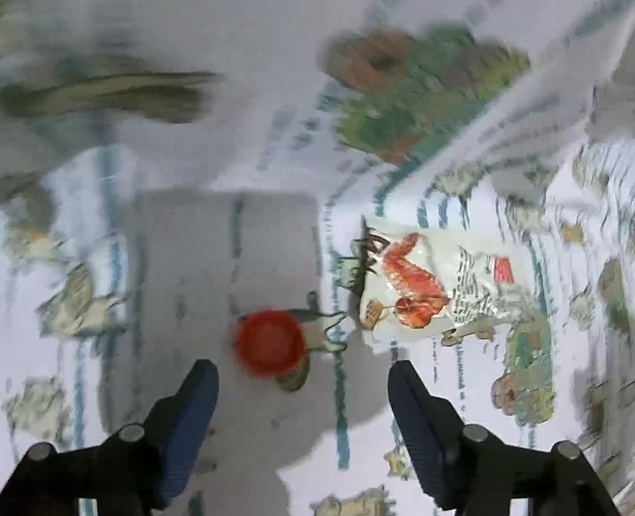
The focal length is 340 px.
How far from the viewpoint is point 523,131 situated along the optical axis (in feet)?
0.427

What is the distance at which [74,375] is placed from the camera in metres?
0.124

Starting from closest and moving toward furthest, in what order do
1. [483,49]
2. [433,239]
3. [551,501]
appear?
1. [551,501]
2. [483,49]
3. [433,239]

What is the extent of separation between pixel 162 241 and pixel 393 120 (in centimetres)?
11.5

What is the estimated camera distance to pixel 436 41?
7.8 centimetres

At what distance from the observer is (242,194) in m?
0.153

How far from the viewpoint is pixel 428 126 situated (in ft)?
0.393

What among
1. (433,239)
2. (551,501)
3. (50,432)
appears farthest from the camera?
(433,239)

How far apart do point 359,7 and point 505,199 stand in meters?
0.189

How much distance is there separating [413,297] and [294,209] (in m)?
0.074

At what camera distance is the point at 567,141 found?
0.416ft

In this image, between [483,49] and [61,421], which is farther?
[61,421]

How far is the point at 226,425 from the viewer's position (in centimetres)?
13.6

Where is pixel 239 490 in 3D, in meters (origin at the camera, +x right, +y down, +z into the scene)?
(-0.035, 0.106, 0.126)

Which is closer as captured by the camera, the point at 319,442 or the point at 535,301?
the point at 319,442

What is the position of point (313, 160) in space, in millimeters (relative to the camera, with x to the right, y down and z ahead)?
(-2, -40, 137)

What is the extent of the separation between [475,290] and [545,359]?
0.271 feet

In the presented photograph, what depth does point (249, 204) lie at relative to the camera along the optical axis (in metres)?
0.161

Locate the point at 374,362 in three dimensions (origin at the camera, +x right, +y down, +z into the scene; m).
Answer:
(0.028, 0.051, 0.161)

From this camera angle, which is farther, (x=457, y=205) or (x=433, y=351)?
(x=457, y=205)

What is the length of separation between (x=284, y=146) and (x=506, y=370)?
17.7 cm

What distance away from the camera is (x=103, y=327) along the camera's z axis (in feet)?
0.442

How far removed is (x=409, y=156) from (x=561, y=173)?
6.03 inches
